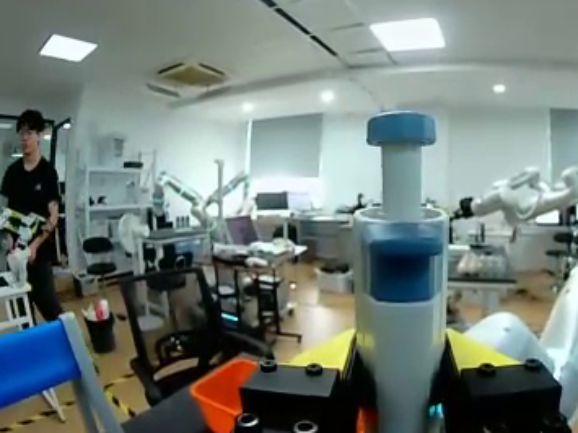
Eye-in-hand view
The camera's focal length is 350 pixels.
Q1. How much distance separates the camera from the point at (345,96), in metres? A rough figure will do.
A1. Roughly 4.58 m.

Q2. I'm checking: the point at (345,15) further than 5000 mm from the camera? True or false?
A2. False.

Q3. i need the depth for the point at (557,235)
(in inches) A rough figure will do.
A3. Roughly 128 in.

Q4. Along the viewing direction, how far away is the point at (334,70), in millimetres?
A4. Roughly 3802 mm.

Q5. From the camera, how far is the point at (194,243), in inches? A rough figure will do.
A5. Roughly 134 in.

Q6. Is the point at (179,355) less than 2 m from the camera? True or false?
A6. True.

